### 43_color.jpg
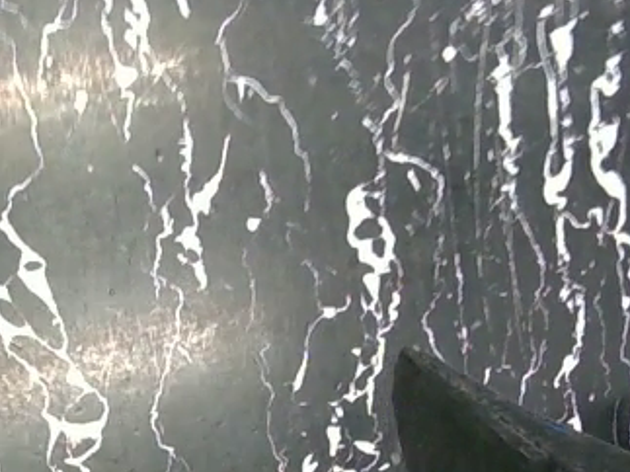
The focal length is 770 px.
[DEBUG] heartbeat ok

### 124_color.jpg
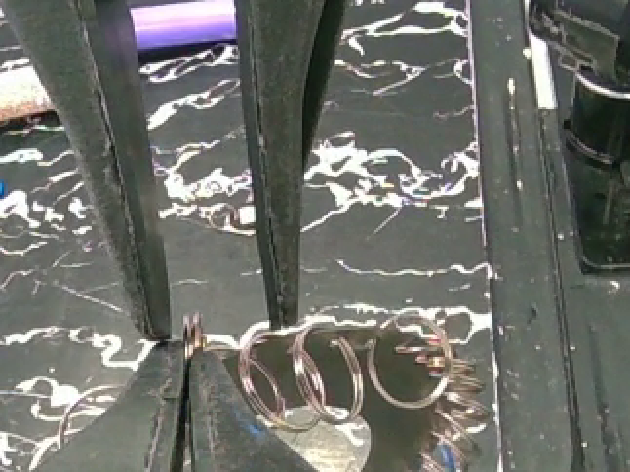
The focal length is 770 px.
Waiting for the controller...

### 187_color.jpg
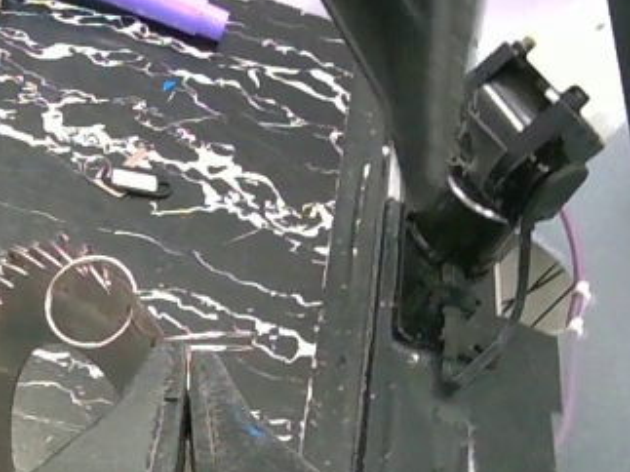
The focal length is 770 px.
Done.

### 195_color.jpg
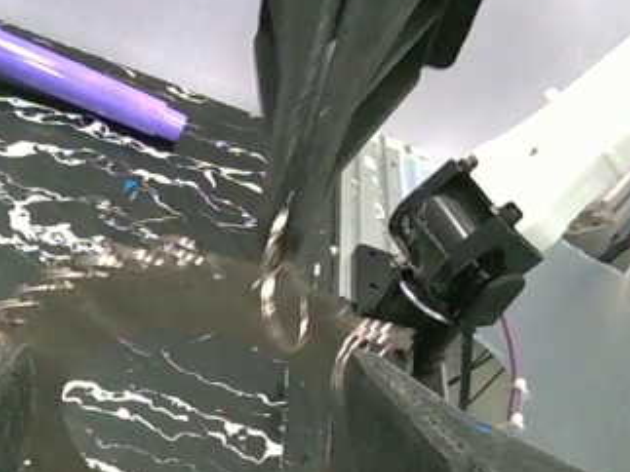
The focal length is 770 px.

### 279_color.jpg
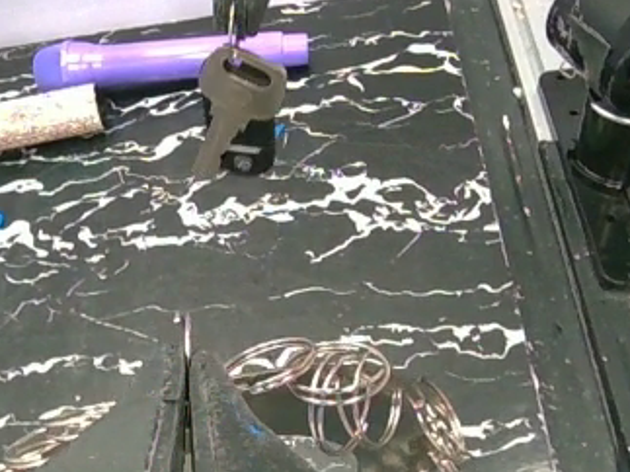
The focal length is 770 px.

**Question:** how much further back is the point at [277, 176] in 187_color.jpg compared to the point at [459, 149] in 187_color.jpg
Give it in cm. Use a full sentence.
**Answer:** Behind the point at [459, 149] in 187_color.jpg, at a greater camera distance, sits the point at [277, 176] in 187_color.jpg, by 7.5 centimetres.

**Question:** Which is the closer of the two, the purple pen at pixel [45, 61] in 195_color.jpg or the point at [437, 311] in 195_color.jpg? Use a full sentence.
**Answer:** When the purple pen at pixel [45, 61] in 195_color.jpg and the point at [437, 311] in 195_color.jpg are compared by distance to the camera, the closer is the point at [437, 311] in 195_color.jpg.

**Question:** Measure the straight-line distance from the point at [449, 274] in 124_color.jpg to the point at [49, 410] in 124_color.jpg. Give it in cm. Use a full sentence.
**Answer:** The point at [449, 274] in 124_color.jpg and the point at [49, 410] in 124_color.jpg sit about 25.6 centimetres from each other.

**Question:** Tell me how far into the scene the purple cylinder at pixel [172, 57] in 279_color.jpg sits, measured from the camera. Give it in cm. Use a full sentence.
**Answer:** The camera is separated from the purple cylinder at pixel [172, 57] in 279_color.jpg by 63.7 centimetres.

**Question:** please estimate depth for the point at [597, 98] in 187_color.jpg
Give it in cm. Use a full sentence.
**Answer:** Seen from the camera, the point at [597, 98] in 187_color.jpg lies at a depth of 45.1 centimetres.

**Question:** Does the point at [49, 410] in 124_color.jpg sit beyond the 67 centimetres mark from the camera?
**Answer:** no

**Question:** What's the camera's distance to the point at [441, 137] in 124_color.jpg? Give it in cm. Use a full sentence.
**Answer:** The point at [441, 137] in 124_color.jpg sits 53.3 centimetres from the camera.

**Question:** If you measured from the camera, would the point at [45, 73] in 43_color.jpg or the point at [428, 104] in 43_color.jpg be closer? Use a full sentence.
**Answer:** When the point at [45, 73] in 43_color.jpg and the point at [428, 104] in 43_color.jpg are compared by distance to the camera, the closer is the point at [45, 73] in 43_color.jpg.

